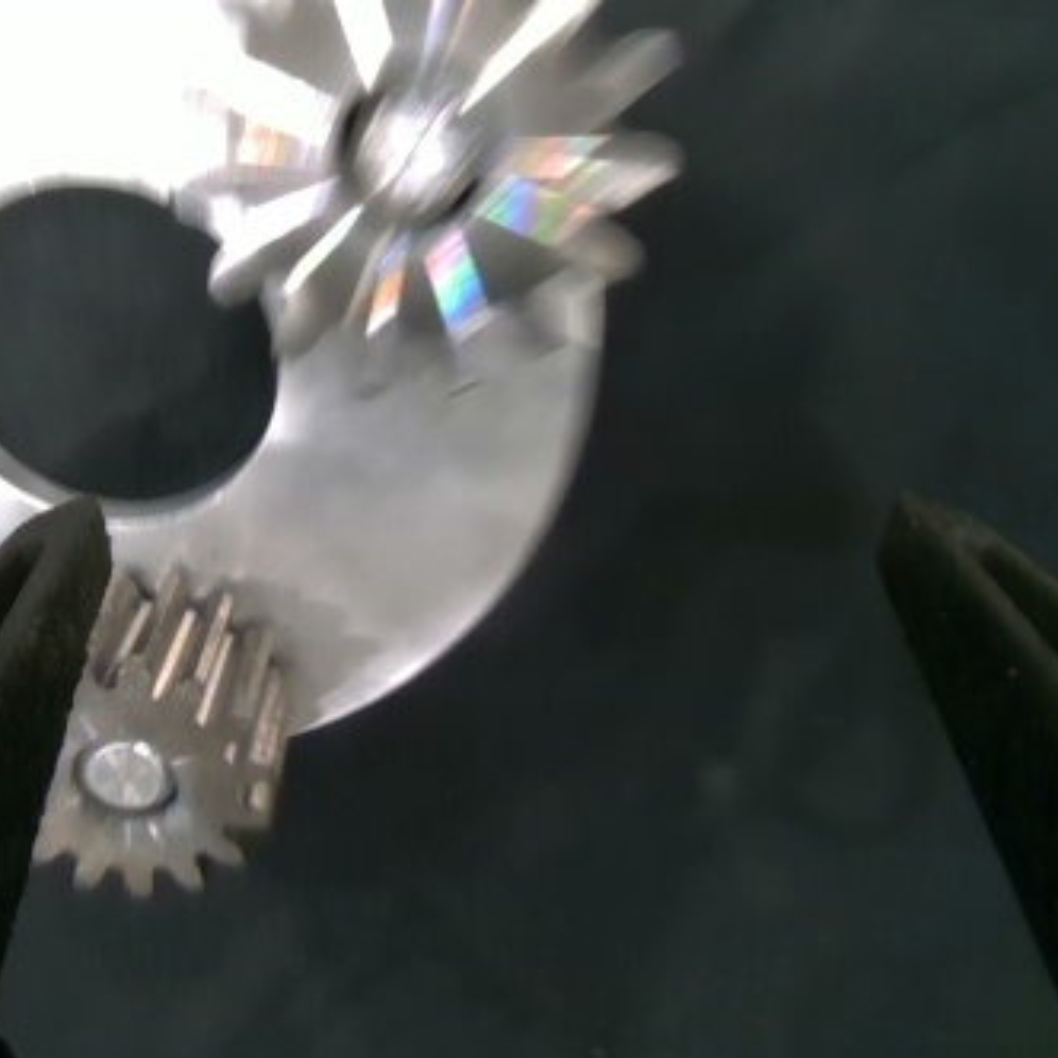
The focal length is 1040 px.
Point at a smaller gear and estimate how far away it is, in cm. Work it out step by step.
Pixel: (164, 791)
Opposite edges: (135, 894), (217, 593)
Size in the image = sqrt((217 - 135)^2 + (894 - 593)^2) = 312 px
Real size: about 4.7 cm
Depth = focal length * real size / size in the image = 1040 * 4.7 / 312 = 15.7 cm
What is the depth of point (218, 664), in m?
0.154
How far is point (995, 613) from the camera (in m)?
0.100
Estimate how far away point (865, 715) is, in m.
0.180
